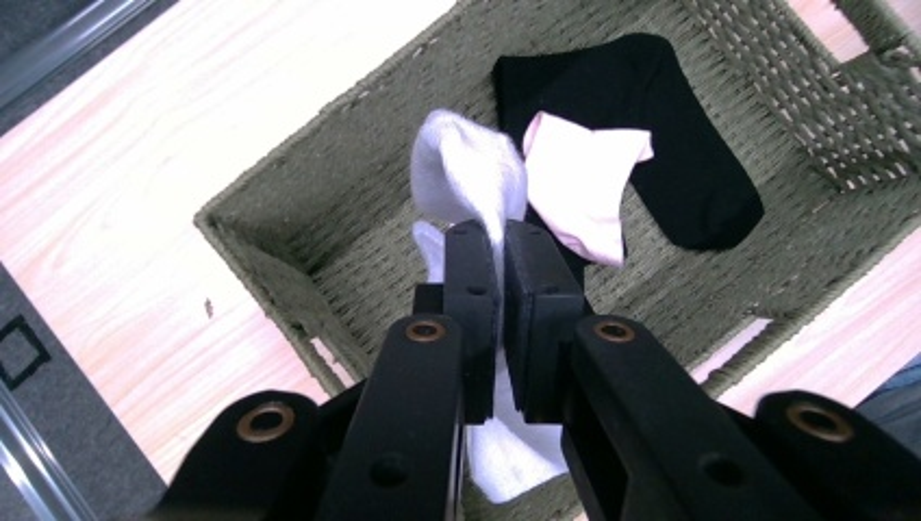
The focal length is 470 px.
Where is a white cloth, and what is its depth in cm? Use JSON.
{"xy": [581, 161], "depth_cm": 35.5}
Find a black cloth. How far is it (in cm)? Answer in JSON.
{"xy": [611, 85], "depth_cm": 36.7}
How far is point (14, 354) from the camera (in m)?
1.01
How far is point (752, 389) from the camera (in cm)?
37.1
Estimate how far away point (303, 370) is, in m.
0.37
